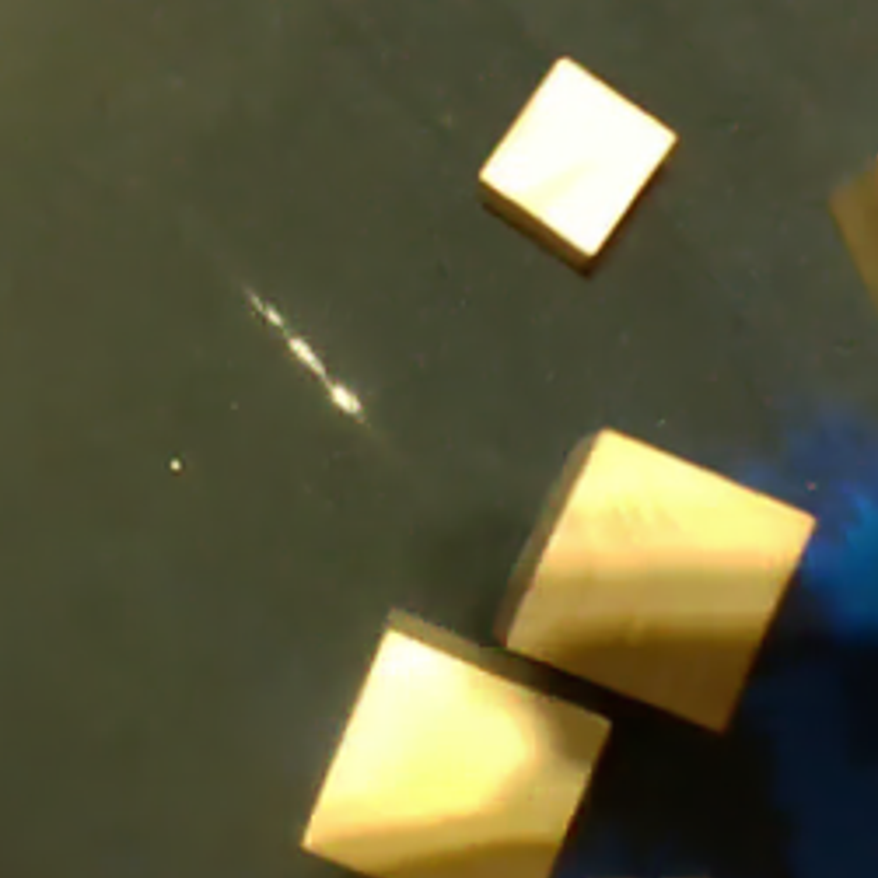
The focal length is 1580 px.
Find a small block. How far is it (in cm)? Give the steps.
Position in the image: (463, 753)
Opposite edges: (348, 731), (568, 821)
Span in the image = sqrt((568 - 348)^2 + (821 - 731)^2) = 238 px
True span: about 4.9 cm
Distance from the camera = focal length * true span / span in the image = 1580 * 4.9 / 238 = 32.5 cm
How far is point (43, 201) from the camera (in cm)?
36.7
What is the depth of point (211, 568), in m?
0.371
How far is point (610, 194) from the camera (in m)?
0.335
